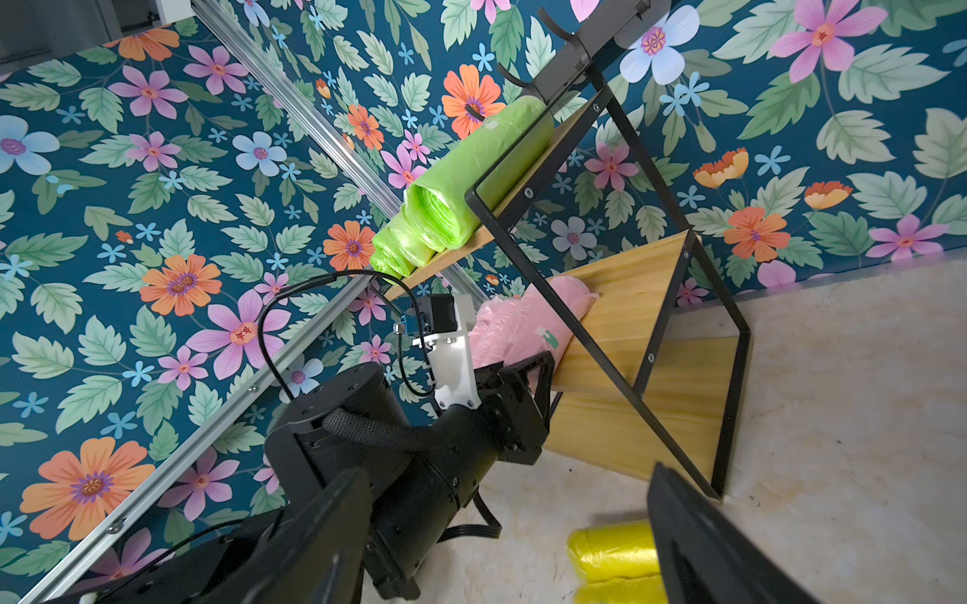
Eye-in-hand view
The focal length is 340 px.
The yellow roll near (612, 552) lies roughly 31.5 centimetres from the fingertips.
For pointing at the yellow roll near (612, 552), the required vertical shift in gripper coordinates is down.
